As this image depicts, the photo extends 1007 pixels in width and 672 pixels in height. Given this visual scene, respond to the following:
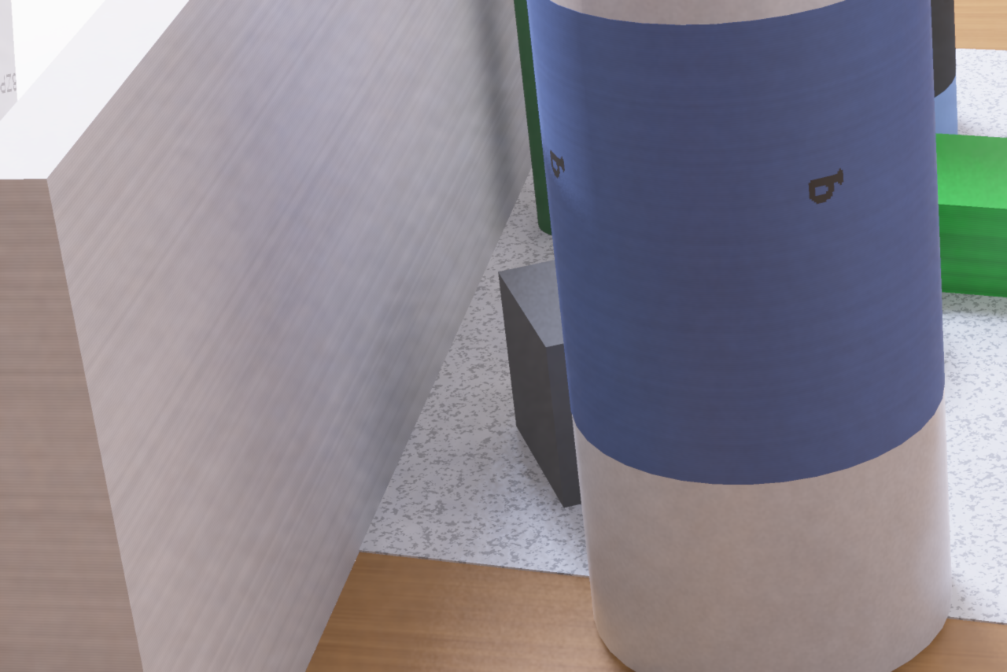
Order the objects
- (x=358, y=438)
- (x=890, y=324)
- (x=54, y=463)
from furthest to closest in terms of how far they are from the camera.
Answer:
(x=358, y=438), (x=890, y=324), (x=54, y=463)

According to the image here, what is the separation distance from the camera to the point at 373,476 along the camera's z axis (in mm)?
511

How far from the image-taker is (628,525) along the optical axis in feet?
1.458

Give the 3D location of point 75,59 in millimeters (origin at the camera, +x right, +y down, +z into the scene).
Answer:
(-60, -39, 396)

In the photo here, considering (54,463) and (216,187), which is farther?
(216,187)

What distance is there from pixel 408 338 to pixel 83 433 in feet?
0.534

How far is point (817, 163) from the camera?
1.333 ft

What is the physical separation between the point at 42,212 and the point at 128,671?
0.233 ft

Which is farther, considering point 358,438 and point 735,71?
point 358,438

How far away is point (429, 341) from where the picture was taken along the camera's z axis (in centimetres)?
55.1

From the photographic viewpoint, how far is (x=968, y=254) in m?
0.559

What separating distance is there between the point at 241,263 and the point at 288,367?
3.0 centimetres

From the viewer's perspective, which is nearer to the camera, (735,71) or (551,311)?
(735,71)

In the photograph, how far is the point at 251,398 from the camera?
1.448 ft

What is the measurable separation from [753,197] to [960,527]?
0.345 ft

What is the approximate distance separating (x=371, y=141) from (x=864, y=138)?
12.7cm

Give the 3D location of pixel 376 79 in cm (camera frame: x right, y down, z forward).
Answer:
(-2.3, -4.7, 51.3)

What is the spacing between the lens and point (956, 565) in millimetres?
477

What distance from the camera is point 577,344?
1.439 ft

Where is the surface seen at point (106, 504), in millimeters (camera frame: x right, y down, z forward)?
(-54, 23, 382)

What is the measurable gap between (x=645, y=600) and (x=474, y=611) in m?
0.042

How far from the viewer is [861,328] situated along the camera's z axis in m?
0.421

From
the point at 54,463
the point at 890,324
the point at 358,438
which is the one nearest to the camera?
the point at 54,463
